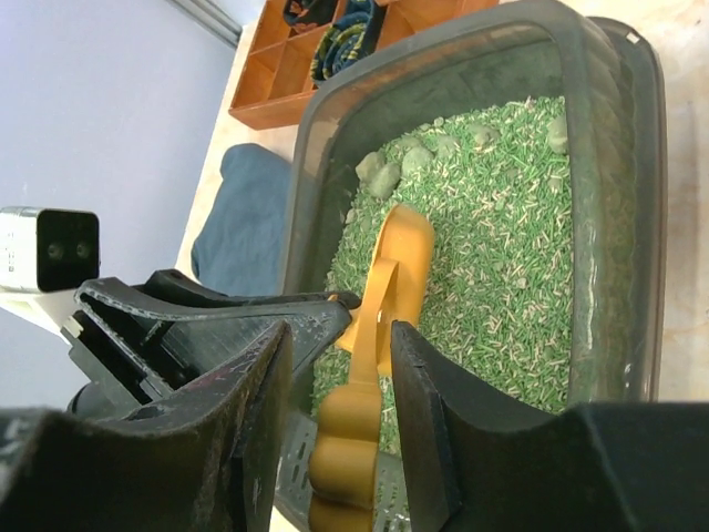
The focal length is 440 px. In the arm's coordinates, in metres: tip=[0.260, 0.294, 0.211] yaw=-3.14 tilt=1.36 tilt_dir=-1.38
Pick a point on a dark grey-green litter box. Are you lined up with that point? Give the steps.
Dark grey-green litter box: at (513, 52)
Going straight down, the gripper lands at: (526, 386)
Error right in the picture ≈ 0.042 m, ignoring height (the point only appears left of the landing spot because of the viewpoint)
Error up in the picture ≈ 0.213 m
Picture right, in the arm's axes = (cos(yaw), sin(yaw)) = (cos(-3.14), sin(-3.14)) = (-1.000, -0.002)
Picture up, in the arm's axes = (-sin(yaw), cos(yaw)) = (0.002, -1.000)
Move = error right · picture right + error up · picture up = 0.042 · (-1.000, -0.002) + 0.213 · (0.002, -1.000) = (-0.042, -0.213) m
New position = tip + move = (0.260, 0.294) + (-0.042, -0.213) = (0.218, 0.081) m
Distance to move = √((-0.042)² + (-0.213)²) = 0.217 m
Lined up (within 0.02 m)? 0.217 ≥ 0.02, so no
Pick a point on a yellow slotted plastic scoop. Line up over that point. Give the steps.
Yellow slotted plastic scoop: at (343, 460)
Going straight down, the gripper lands at: (526, 386)
Error right in the picture ≈ 0.027 m, ignoring height (the point only appears left of the landing spot because of the viewpoint)
Error up in the picture ≈ -0.042 m
Picture right, in the arm's axes = (cos(yaw), sin(yaw)) = (cos(-3.14), sin(-3.14)) = (-1.000, -0.002)
Picture up, in the arm's axes = (-sin(yaw), cos(yaw)) = (0.002, -1.000)
Move = error right · picture right + error up · picture up = 0.027 · (-1.000, -0.002) + (-0.042) · (0.002, -1.000) = (-0.027, 0.042) m
New position = tip + move = (0.260, 0.294) + (-0.027, 0.042) = (0.233, 0.336) m
Distance to move = √((-0.027)² + 0.042²) = 0.050 m
Lined up before moving (within 0.02 m)? 0.050 ≥ 0.02, so no
